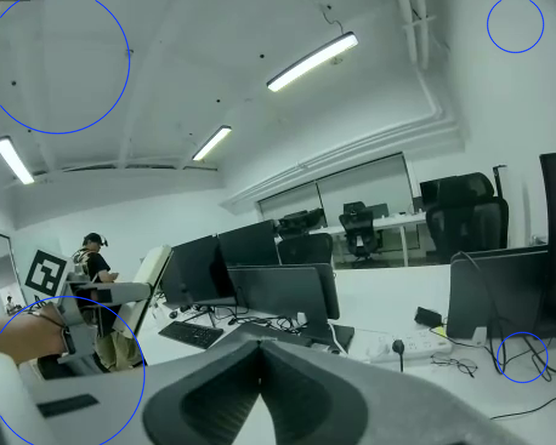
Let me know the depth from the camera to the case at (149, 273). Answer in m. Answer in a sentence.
The depth is 0.25 m.

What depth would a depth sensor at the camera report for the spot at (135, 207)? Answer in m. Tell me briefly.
Estimated at 3.46 m.

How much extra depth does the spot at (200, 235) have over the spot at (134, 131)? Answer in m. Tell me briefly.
Estimated 1.66 m.

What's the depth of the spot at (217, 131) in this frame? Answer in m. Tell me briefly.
2.97 m or so.

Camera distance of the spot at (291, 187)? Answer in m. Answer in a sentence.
I'd estimate 4.49 m.

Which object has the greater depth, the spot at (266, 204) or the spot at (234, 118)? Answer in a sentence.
The spot at (266, 204), it's more distant.

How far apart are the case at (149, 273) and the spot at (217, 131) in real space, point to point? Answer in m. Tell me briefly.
~3.29 m

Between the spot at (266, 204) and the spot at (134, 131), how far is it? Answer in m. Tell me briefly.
Around 3.60 m.

